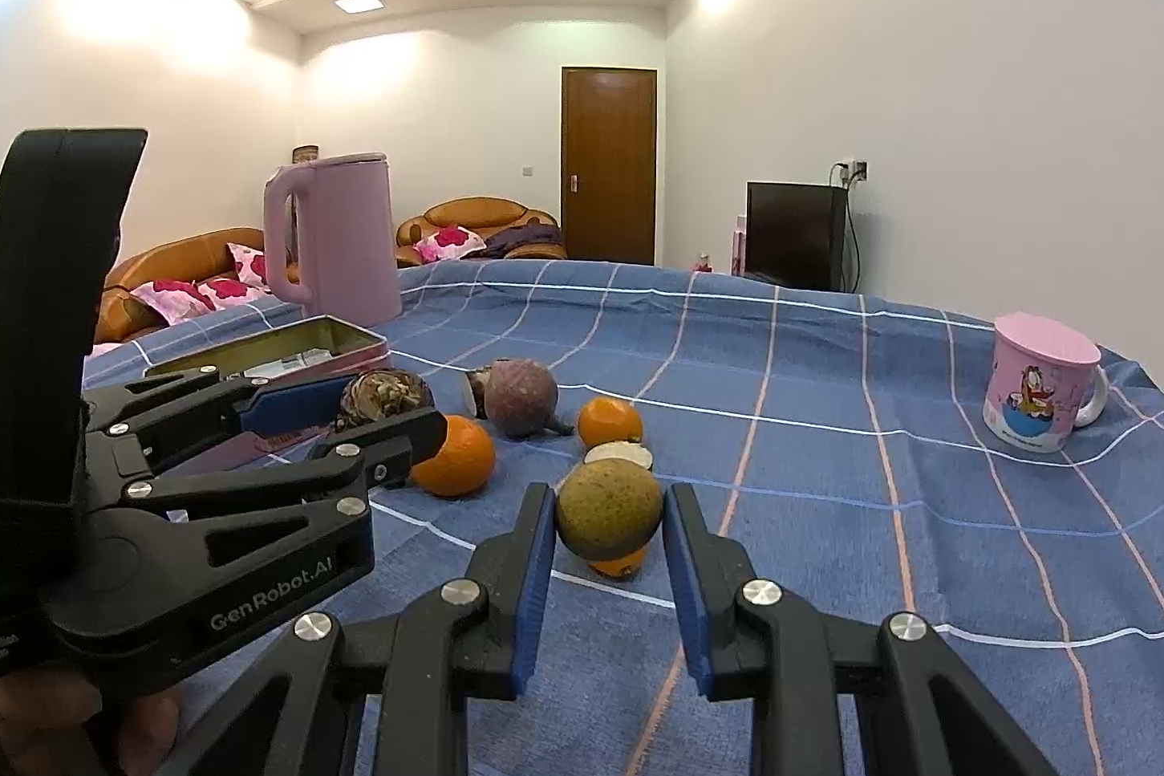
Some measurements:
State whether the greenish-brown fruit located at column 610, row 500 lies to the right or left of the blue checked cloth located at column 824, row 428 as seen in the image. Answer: Left.
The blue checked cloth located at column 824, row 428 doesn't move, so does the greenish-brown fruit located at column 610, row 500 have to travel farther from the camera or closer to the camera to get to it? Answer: Farther.
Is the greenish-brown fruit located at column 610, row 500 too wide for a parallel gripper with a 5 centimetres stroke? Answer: Nope.
